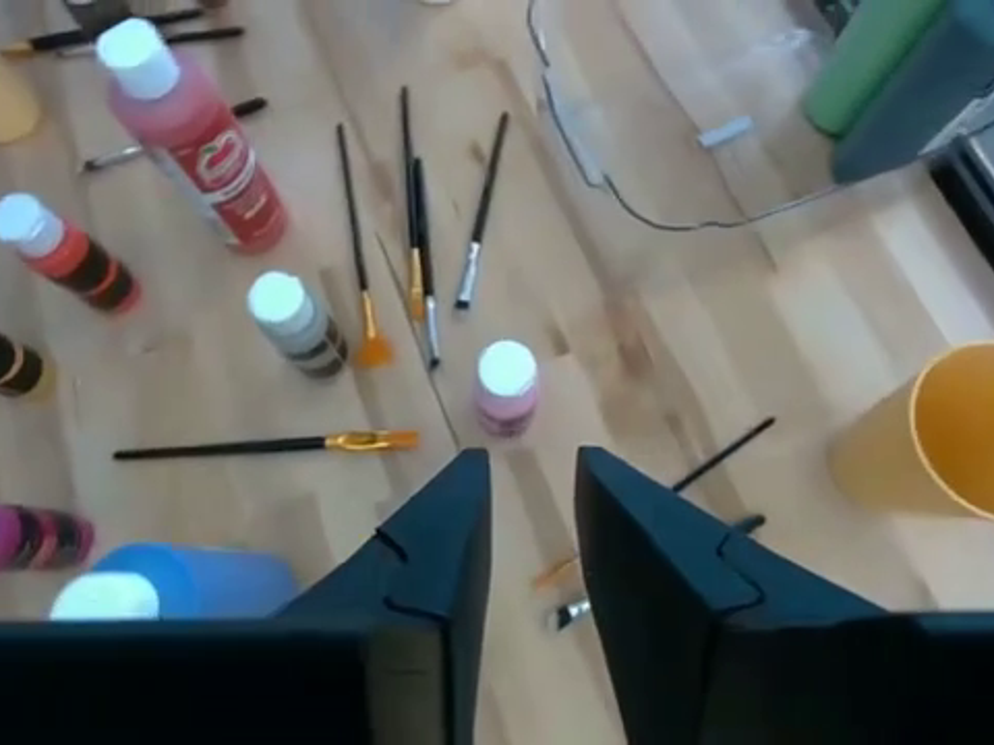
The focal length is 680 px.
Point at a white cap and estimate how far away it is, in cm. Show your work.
Pixel: (135, 52)
Endpoints: (114, 76), (167, 43)
Apparent span = sqrt((167 - 114)^2 + (76 - 43)^2) = 62 px
Physical span ≈ 2.7 cm
Distance from the camera = focal length * physical span / apparent span = 680 * 2.7 / 62 = 29.6 cm
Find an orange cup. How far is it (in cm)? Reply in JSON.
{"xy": [976, 445], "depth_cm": 34.7}
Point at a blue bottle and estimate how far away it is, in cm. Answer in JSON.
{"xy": [158, 580], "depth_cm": 24.8}
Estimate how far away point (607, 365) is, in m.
0.414
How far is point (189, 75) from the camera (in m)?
0.317
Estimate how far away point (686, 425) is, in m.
0.402
